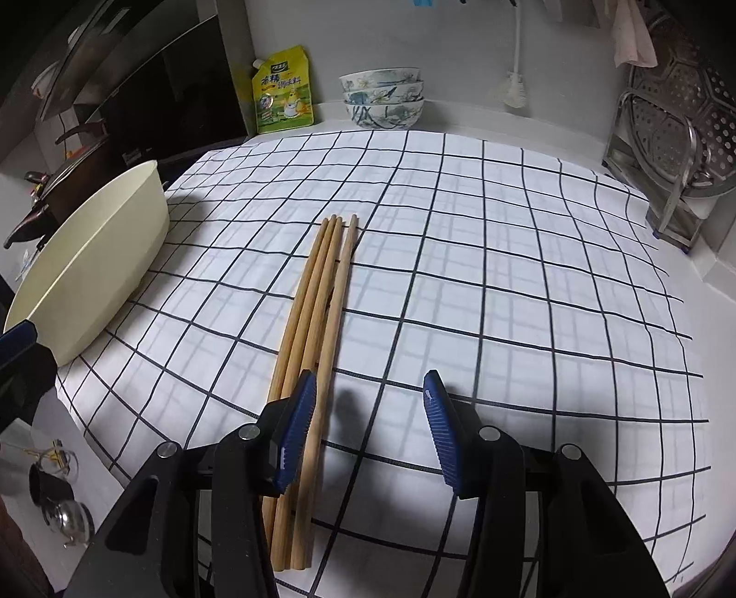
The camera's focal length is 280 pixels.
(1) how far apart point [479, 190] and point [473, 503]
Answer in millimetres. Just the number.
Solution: 259
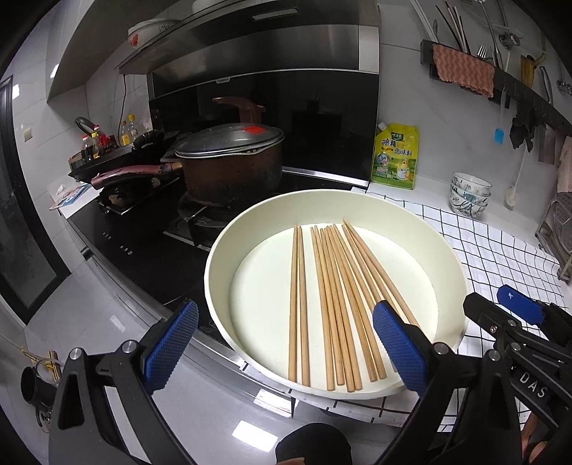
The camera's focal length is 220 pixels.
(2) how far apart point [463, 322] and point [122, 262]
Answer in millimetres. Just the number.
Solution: 507
